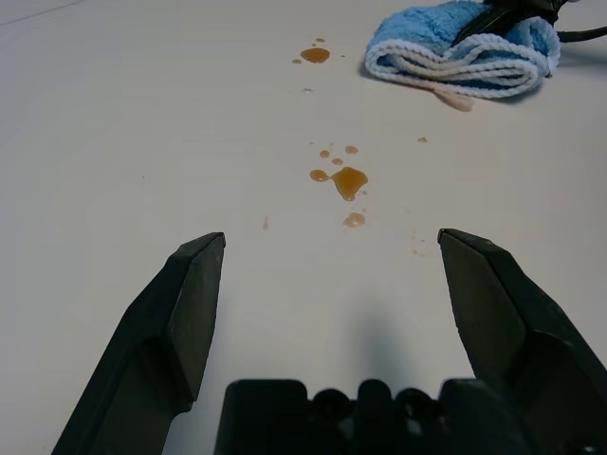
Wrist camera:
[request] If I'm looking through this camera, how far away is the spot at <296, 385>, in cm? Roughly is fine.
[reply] 6 centimetres.
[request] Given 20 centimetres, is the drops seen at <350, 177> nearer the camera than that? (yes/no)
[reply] No.
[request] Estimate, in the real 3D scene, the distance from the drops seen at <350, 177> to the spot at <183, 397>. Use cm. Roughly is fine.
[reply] 19 centimetres.
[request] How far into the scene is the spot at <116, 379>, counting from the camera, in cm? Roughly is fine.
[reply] 7 centimetres.
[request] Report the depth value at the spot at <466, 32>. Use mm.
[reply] 325 millimetres.
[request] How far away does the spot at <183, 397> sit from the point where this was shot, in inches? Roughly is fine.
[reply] 3 inches.
